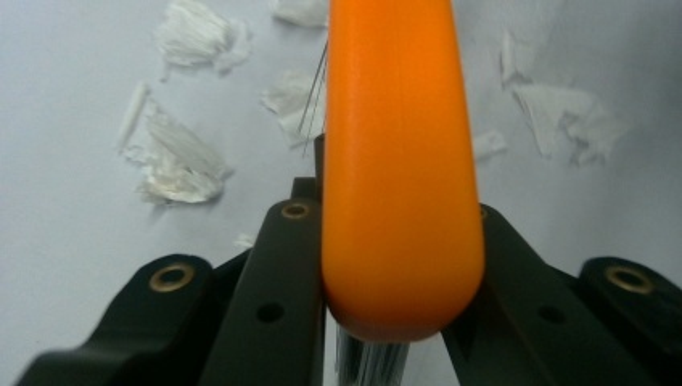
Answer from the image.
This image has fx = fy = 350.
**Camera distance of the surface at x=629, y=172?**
roughly 0.179 meters

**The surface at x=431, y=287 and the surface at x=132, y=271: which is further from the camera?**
the surface at x=132, y=271

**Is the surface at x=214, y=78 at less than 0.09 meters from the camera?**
no

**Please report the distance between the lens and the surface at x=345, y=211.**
roughly 0.064 meters

